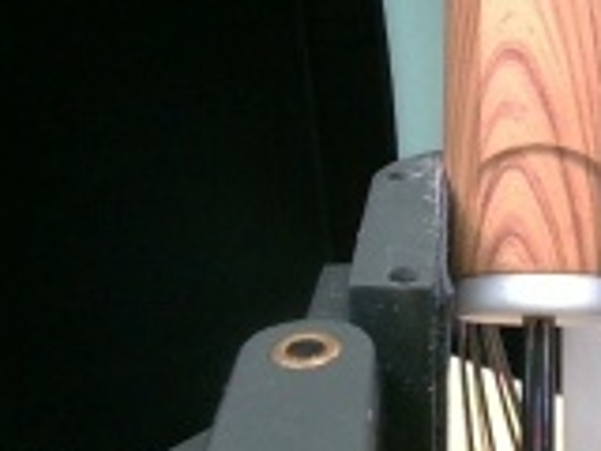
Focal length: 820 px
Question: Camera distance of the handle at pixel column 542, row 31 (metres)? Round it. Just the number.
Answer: 0.1

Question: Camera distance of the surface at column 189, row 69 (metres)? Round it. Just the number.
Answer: 1.3

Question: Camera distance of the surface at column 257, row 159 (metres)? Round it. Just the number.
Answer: 1.4

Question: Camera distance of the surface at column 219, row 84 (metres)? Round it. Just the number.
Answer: 1.3

